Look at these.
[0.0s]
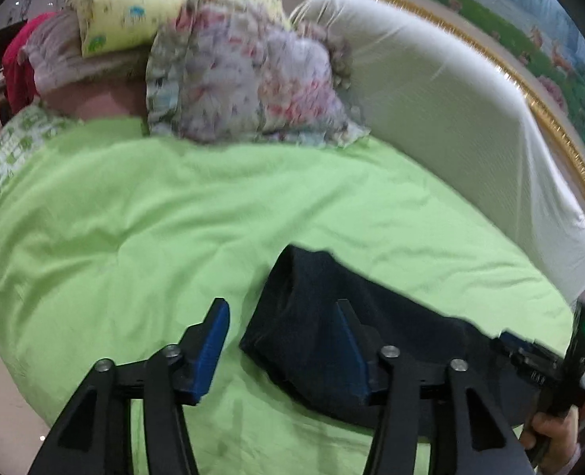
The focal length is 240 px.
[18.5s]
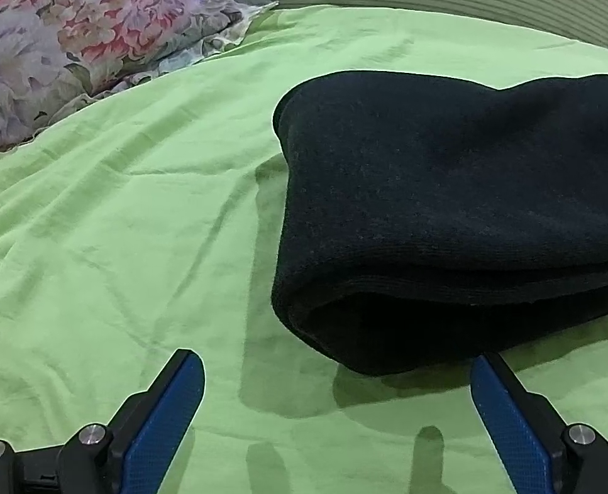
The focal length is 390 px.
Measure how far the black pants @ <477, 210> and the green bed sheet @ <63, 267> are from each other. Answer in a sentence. The real-world distance between the black pants @ <477, 210> and the green bed sheet @ <63, 267> is approximately 22.2 cm.
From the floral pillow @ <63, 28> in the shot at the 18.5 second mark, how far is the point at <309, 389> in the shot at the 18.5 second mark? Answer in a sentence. The distance of the floral pillow @ <63, 28> in the shot at the 18.5 second mark from the point at <309, 389> in the shot at the 18.5 second mark is about 44.7 cm.
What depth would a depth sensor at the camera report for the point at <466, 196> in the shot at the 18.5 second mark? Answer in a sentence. The point at <466, 196> in the shot at the 18.5 second mark sits 12.4 cm from the camera.
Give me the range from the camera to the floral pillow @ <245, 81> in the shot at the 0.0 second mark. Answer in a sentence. From the look of it, the floral pillow @ <245, 81> in the shot at the 0.0 second mark is 33.4 cm from the camera.
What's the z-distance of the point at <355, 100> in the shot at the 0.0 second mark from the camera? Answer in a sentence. The point at <355, 100> in the shot at the 0.0 second mark is at a depth of 54.9 cm.
